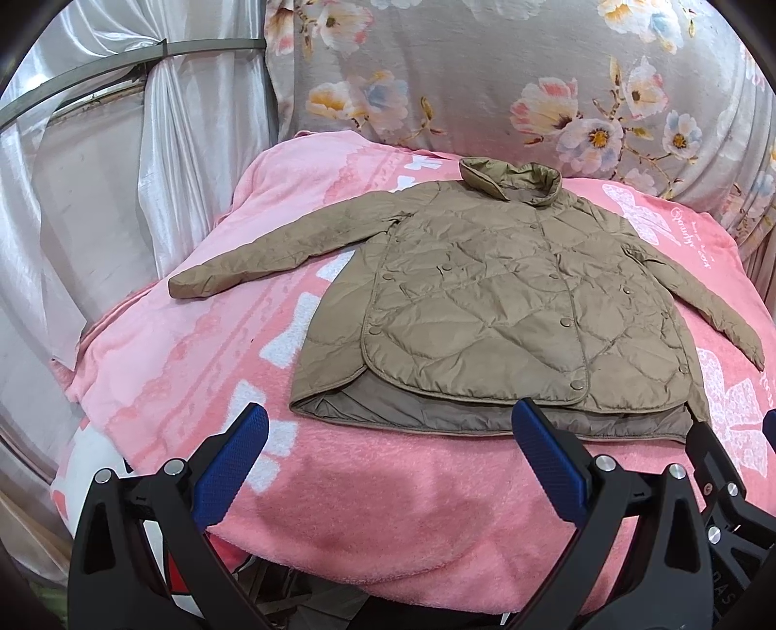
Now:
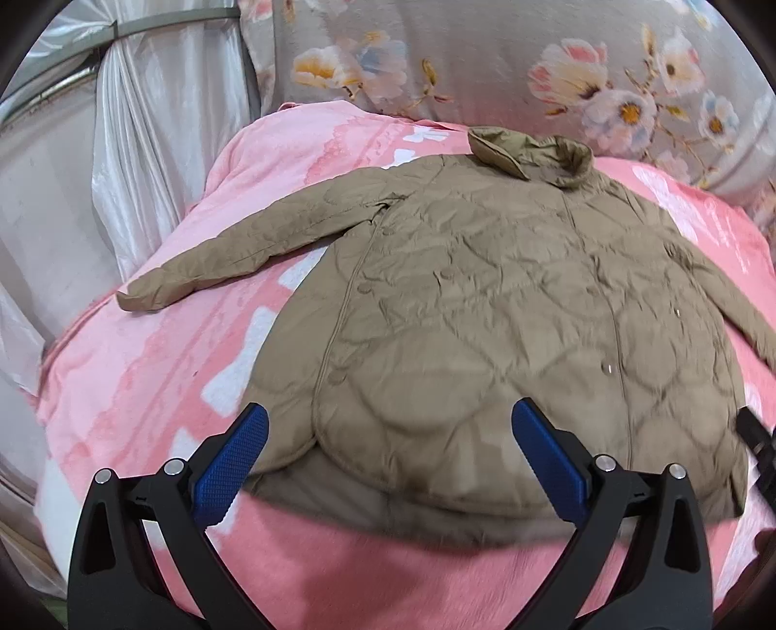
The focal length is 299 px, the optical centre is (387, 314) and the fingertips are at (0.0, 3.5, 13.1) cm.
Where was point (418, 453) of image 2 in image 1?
[438, 367]
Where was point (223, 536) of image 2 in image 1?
[283, 458]
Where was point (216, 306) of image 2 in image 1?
[263, 293]
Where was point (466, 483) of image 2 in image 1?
[471, 383]
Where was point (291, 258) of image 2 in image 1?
[325, 258]
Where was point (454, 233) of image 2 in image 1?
[450, 240]
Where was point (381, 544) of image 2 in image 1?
[416, 441]
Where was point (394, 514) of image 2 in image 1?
[425, 410]
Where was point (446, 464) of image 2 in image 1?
[457, 372]
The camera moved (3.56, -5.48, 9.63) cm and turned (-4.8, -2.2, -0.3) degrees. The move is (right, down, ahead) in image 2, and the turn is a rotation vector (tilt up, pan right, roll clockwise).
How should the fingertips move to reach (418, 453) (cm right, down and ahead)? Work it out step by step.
In image 1: (438, 367)
Lens distortion: too large to triangulate
Depth by eye ≈ 15.8 cm
Right of the camera ≈ 1.8 cm
Down from the camera ≈ 8.0 cm
Offset = (right, down, depth) − fingertips = (1.8, 8.0, 15.8) − (0.0, 3.5, 13.1) = (1.8, 4.5, 2.7) cm
Would the fingertips close on that exact spot? no
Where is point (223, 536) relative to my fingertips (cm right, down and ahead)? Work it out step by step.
In image 1: (283, 458)
Lens distortion: too large to triangulate
Depth by eye ≈ 14.6 cm
Right of the camera ≈ -11.8 cm
Down from the camera ≈ 16.0 cm
Offset = (right, down, depth) − fingertips = (-11.8, 16.0, 14.6) − (0.0, 3.5, 13.1) = (-11.8, 12.5, 1.5) cm
Would the fingertips close on that exact spot? no
